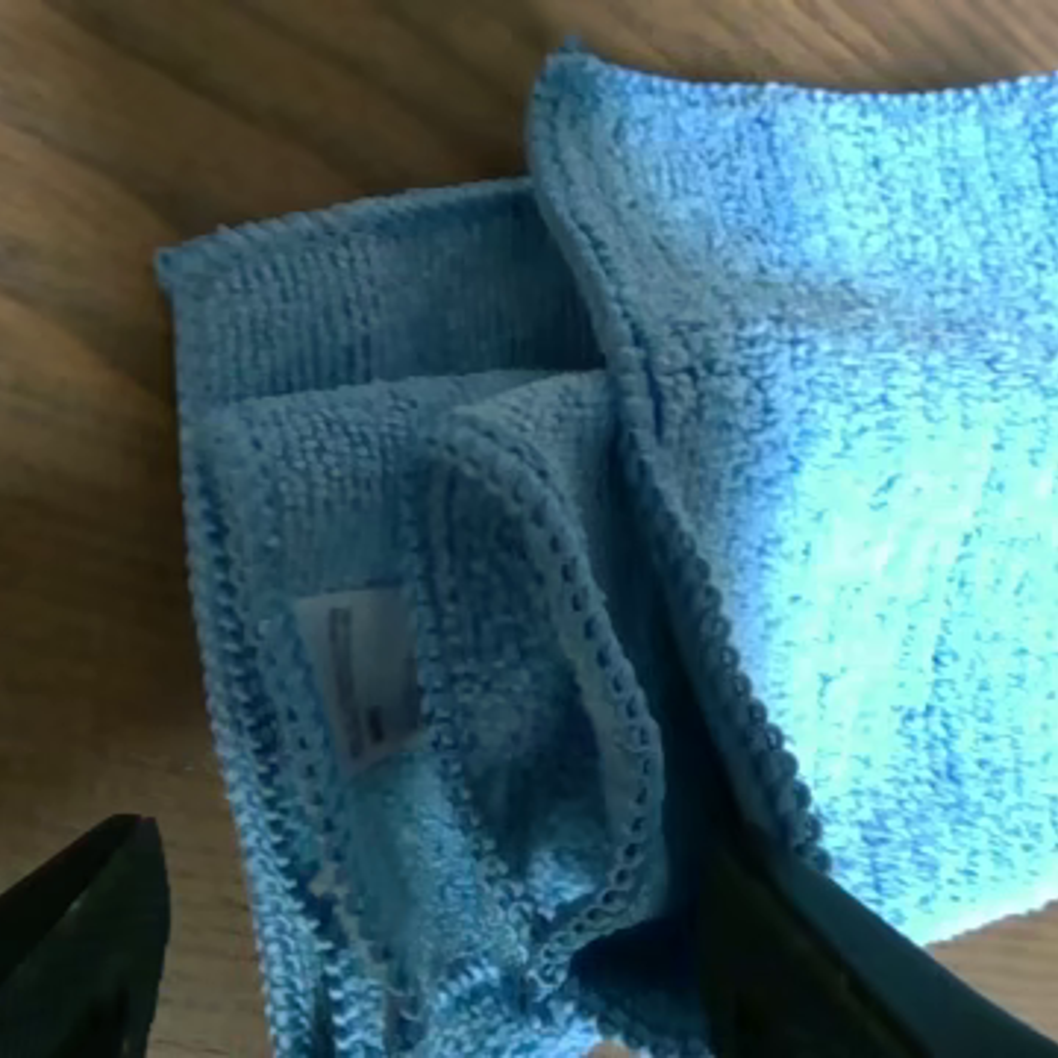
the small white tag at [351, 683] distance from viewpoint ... 9.8 cm.
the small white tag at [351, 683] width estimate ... 1.0 cm.
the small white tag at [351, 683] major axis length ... 1.8 cm.
